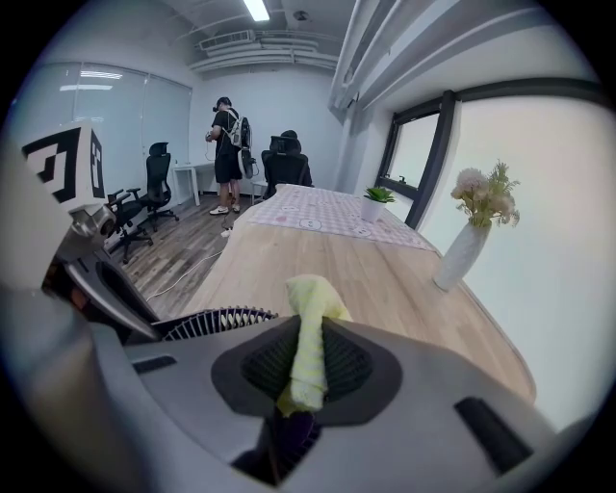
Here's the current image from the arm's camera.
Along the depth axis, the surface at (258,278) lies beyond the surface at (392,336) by 7.6 inches.
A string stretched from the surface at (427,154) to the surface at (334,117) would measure 82.9 inches.
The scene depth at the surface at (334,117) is 86.5 inches.
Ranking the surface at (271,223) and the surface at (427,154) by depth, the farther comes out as the surface at (427,154).
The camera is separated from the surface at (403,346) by 2.1 inches.
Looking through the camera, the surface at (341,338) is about 3.0 inches away.
